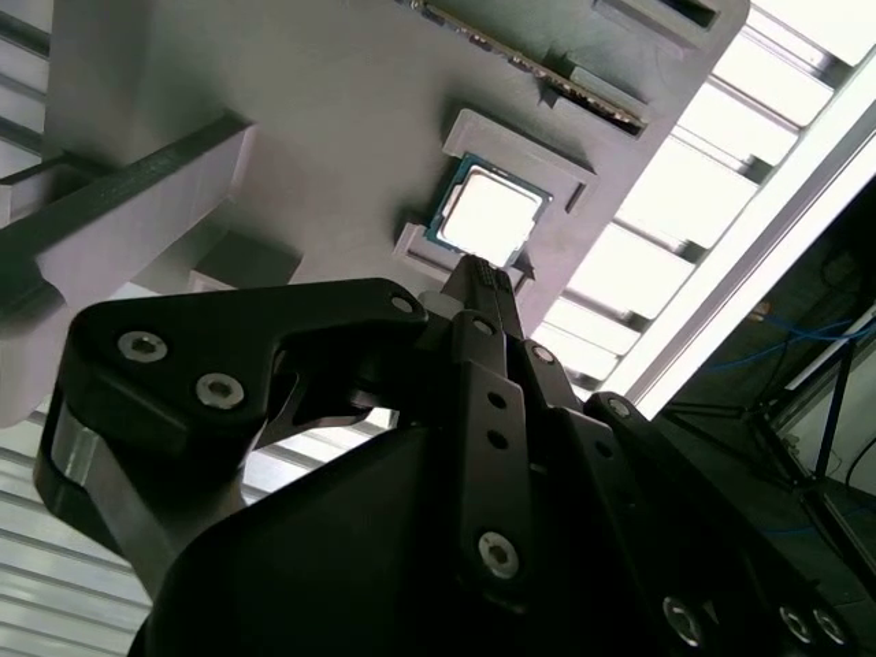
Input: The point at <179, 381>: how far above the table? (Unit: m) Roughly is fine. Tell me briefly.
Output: It's 0.16 m up.
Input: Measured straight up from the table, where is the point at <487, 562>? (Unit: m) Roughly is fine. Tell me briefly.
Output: It's 0.18 m up.
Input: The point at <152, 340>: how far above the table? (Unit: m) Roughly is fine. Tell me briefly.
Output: Its height is 0.15 m.
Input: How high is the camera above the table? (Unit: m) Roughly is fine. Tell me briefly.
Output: It's 0.21 m up.
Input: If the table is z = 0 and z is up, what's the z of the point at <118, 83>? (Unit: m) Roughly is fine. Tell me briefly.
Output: It's 0.00 m up.
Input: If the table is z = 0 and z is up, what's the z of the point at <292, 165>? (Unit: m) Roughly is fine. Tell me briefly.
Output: Its height is 0.00 m.
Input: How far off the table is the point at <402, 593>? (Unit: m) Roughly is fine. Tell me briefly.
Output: It's 0.18 m up.
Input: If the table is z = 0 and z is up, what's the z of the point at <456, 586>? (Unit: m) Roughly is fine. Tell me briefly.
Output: Its height is 0.18 m.
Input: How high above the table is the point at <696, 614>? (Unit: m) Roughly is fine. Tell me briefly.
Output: It's 0.18 m up.
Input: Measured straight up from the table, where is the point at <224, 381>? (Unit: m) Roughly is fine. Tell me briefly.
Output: Its height is 0.15 m.
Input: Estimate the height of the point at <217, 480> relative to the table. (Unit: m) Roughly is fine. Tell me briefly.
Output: Its height is 0.16 m.
